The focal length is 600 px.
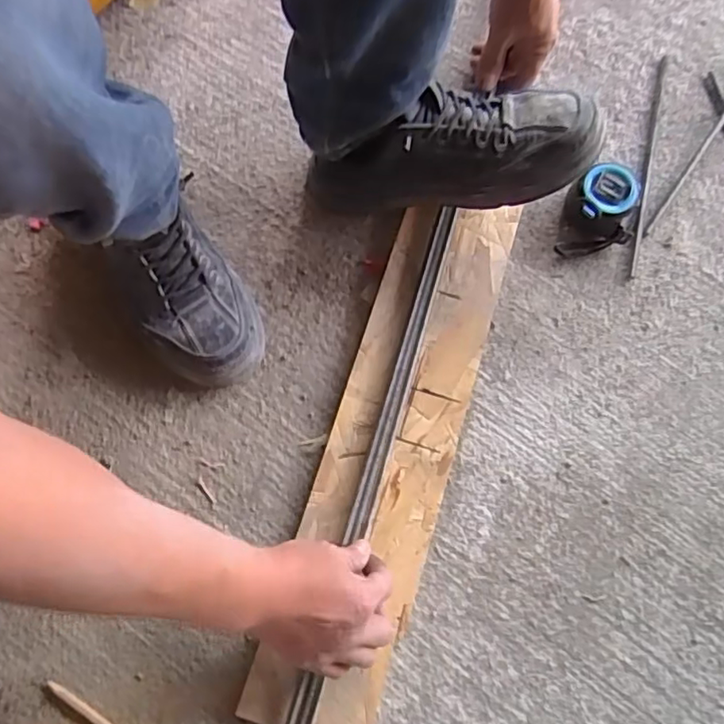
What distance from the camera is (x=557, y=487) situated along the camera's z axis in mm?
541

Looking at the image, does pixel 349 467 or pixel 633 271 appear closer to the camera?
pixel 349 467

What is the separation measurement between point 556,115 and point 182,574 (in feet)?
1.463

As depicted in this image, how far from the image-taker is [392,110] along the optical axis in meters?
0.469

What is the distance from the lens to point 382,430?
52.4 centimetres

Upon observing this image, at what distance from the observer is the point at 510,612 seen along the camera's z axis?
1.659 feet

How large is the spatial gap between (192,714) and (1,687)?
0.162 m

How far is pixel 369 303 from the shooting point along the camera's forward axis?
1.895ft

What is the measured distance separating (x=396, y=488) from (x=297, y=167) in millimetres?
337

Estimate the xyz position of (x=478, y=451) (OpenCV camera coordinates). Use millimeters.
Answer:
(105, 82, 546)

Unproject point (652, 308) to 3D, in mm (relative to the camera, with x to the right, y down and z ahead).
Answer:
(280, -51, 597)

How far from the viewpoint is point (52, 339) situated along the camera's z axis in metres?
0.550

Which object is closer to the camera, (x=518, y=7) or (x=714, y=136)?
(x=518, y=7)

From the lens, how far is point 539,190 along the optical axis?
0.521m

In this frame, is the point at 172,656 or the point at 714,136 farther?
the point at 714,136

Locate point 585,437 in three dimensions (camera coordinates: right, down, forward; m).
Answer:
(0.205, 0.071, 0.558)

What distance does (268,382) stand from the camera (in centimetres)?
55.4

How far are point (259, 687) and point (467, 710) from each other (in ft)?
0.569

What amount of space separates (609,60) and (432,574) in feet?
1.882

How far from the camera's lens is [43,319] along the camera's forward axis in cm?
55.7

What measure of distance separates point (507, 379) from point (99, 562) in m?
0.404

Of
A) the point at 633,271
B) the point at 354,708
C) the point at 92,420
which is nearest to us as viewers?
the point at 354,708

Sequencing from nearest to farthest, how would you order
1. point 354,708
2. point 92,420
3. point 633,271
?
point 354,708, point 92,420, point 633,271
